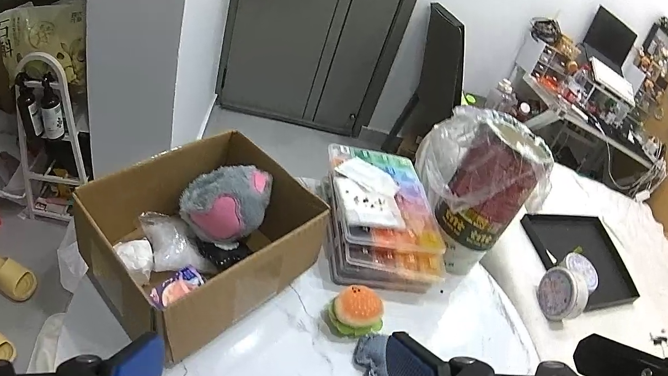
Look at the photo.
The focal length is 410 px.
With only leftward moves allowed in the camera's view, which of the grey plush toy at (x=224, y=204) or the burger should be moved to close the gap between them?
the burger
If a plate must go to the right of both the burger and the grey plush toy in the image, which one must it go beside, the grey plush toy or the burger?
the burger
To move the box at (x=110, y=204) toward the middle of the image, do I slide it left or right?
right
